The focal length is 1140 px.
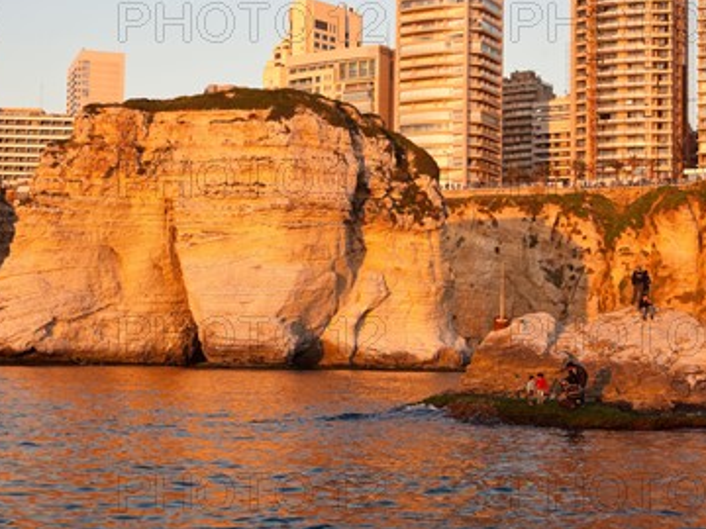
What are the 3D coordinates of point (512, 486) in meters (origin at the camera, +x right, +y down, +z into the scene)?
(3.44, 4.79, 24.97)

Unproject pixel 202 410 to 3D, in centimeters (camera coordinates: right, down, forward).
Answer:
(-548, 533, 4177)

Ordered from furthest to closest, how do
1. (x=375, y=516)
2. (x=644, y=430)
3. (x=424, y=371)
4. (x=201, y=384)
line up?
(x=424, y=371)
(x=201, y=384)
(x=644, y=430)
(x=375, y=516)

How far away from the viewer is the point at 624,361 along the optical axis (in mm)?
40025

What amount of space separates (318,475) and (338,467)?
128 cm

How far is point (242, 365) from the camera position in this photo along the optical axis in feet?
235

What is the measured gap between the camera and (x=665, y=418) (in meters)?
36.2

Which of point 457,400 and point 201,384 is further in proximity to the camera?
point 201,384

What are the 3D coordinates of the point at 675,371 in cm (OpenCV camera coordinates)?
(1099, 364, 3959)

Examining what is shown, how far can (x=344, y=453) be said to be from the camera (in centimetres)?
3024

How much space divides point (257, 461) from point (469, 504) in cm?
742

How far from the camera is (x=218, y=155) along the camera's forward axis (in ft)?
241

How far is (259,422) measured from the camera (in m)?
37.9

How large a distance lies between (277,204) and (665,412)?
37565 mm

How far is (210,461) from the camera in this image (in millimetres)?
28521

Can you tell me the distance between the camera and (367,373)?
68103 mm

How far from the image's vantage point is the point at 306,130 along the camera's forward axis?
73.3 metres

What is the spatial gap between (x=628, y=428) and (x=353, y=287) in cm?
4043

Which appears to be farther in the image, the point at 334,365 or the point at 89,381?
the point at 334,365

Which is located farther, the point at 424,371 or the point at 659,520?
the point at 424,371

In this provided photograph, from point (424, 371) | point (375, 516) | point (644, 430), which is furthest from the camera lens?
point (424, 371)

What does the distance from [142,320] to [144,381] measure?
17440 millimetres

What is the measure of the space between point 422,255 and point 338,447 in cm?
4526
